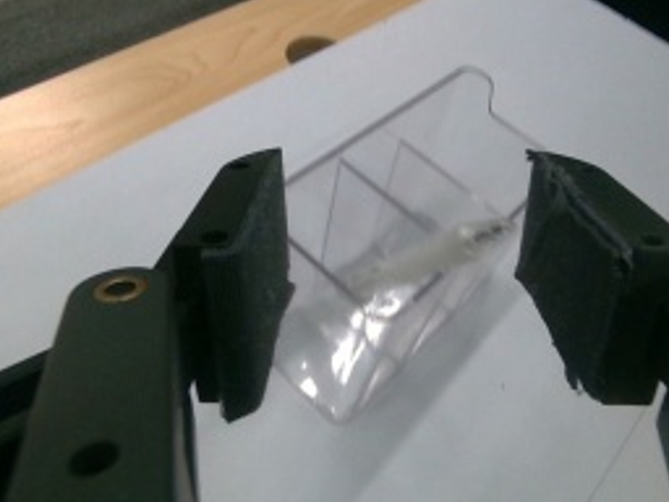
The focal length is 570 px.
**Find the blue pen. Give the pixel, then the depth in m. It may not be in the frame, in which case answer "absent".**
absent

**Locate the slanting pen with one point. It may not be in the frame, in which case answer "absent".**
column 440, row 252

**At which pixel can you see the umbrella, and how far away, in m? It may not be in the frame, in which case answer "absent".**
absent

